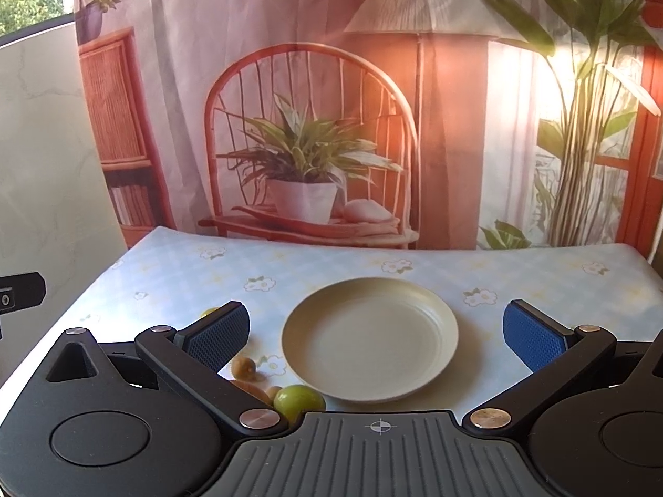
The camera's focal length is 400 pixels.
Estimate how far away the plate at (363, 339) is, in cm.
43.6
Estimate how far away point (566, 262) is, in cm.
55.3
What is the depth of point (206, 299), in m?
0.51
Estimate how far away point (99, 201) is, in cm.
93.7
